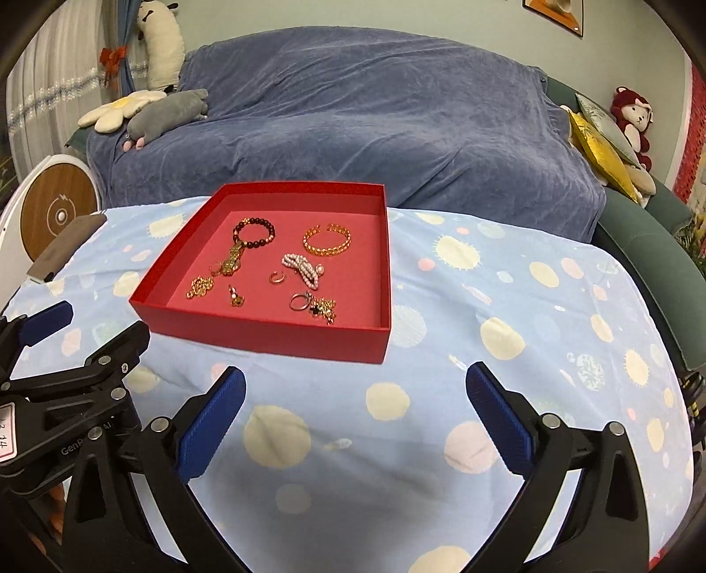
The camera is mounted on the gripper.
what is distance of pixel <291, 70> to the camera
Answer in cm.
The depth is 90.5 cm.

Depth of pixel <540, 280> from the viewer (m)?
Close to 0.305 m.

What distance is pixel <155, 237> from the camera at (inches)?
Estimated at 13.0 in.

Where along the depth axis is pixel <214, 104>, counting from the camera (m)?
Around 1.025 m.

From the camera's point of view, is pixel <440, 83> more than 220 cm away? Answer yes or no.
no

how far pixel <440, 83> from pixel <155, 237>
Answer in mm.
About 1224 mm apart.

